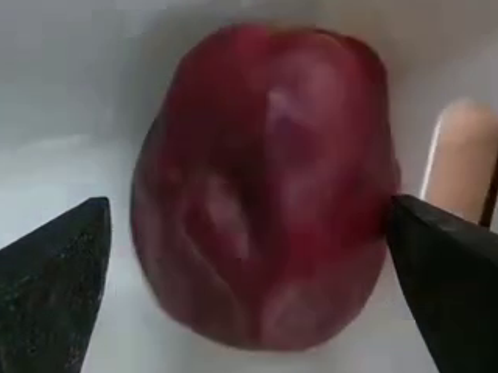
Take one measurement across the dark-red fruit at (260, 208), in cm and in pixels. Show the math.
Physical size ≈ 7.2 cm
Edges: (236, 345), (292, 28)
Apparent size = √((292 − 236)² + (345 − 28)²) = 322 px
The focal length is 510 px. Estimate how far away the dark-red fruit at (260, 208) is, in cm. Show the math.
Depth = focal length × physical size ÷ apparent size = 510 × 7.2 ÷ 322 = 11.4 cm
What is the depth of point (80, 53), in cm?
14.0
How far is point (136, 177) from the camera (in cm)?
13.0
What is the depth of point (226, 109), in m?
0.111
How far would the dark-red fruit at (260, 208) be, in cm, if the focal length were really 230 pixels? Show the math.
Depth = focal length × physical size ÷ apparent size = 230 × 7.2 ÷ 322 = 5.1 cm
